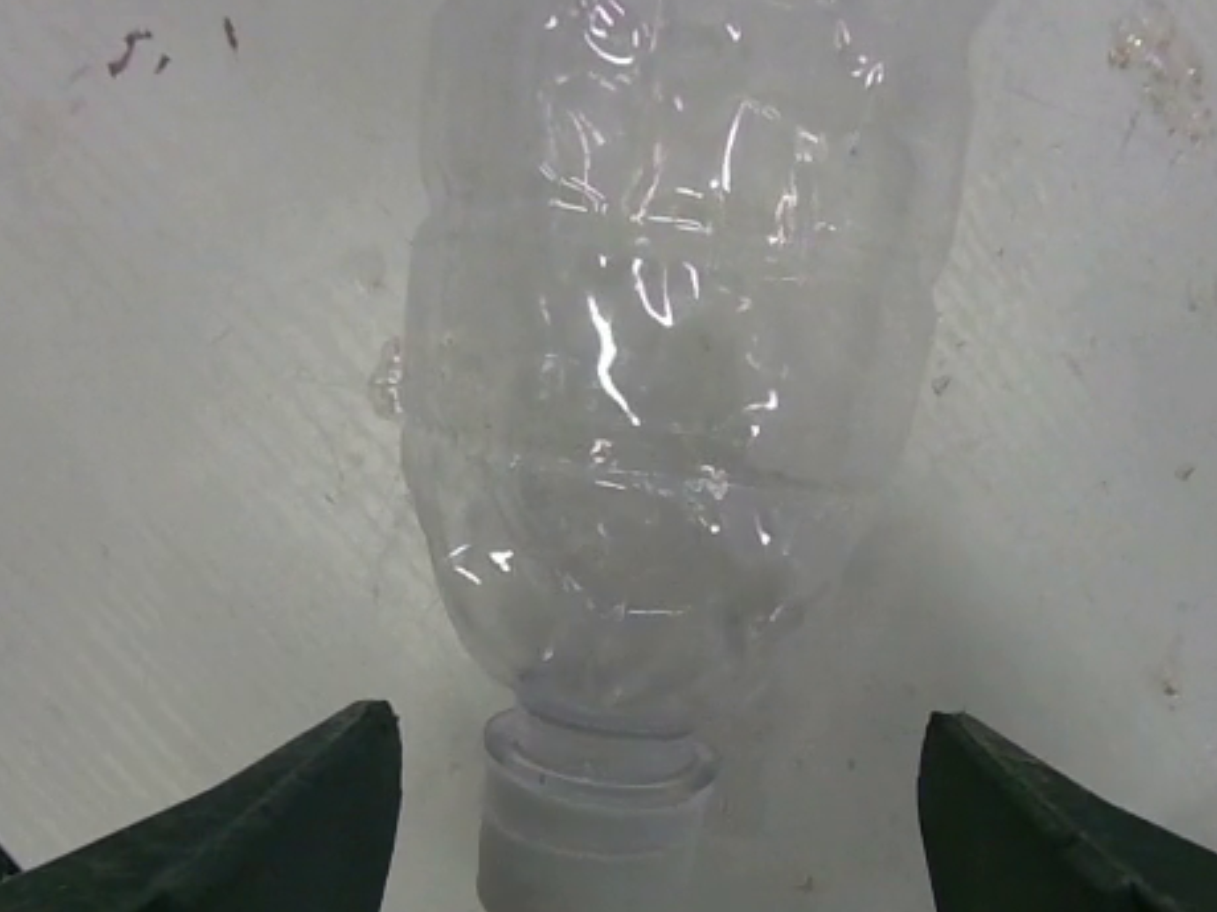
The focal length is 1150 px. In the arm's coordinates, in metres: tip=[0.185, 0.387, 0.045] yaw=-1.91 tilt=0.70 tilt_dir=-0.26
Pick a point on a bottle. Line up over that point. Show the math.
Bottle: pixel (699, 104)
Where the gripper would land: (656, 724)
Gap right in the picture ≈ 0.004 m
Gap up in the picture ≈ 0.083 m
Picture right, in the arm's axes = (cos(yaw), sin(yaw)) = (cos(-1.91), sin(-1.91)) = (-0.333, -0.943)
Picture up, in the arm's axes = (-sin(yaw), cos(yaw)) = (0.943, -0.333)
Move = gap right × picture right + gap up × picture up = 0.004 × (-0.333, -0.943) + 0.083 × (0.943, -0.333) = (0.077, -0.031) m
Goal = tip + move = (0.185, 0.387) + (0.077, -0.031) = (0.262, 0.356) m
Distance to move = √(0.077² + (-0.031)²) = 0.083 m
Lined up to begin with (within 0.02 m)? 0.083 ≥ 0.02, so no
